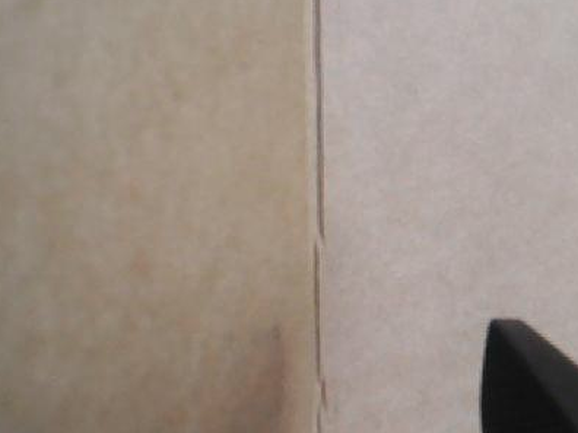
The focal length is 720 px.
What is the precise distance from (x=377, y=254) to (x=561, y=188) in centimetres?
5.7

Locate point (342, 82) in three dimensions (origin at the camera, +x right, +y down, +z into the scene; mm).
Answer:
(11, -28, 148)

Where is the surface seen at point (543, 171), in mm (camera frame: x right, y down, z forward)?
(65, -12, 182)

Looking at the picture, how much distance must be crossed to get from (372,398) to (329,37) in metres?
0.088

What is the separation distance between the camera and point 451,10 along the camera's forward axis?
15.6 centimetres

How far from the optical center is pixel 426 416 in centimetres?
18.7

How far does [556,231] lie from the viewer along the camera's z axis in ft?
0.623

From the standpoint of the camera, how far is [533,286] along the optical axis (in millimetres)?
192

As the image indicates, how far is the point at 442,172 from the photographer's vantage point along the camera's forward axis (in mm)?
167

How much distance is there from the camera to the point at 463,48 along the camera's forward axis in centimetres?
16.0

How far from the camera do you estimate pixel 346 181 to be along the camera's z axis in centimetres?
15.6

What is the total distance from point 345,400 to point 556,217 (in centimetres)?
7.3

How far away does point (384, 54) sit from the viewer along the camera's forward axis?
0.496 ft

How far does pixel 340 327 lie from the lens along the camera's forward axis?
0.545 feet

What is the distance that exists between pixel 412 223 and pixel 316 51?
0.048 metres

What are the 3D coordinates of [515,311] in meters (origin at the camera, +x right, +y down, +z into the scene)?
(0.060, 0.025, 0.191)

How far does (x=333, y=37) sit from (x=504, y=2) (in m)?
0.045
